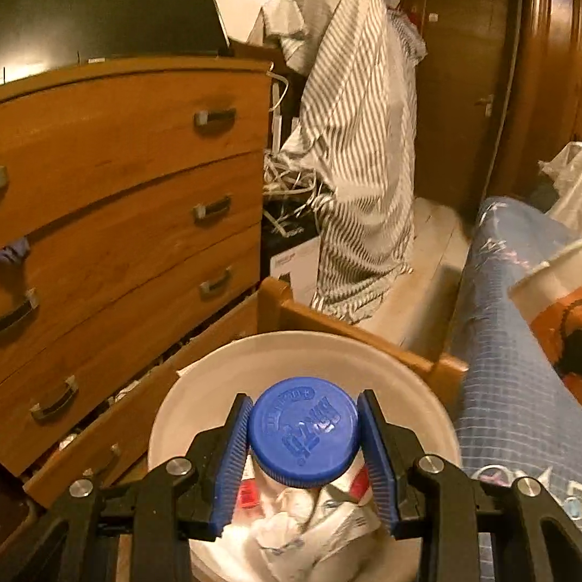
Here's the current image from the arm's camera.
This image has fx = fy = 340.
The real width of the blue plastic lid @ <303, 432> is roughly 3 cm.
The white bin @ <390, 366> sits 30 cm from the camera.
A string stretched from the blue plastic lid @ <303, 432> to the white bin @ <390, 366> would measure 22 cm.
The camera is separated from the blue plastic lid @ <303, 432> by 10 cm.
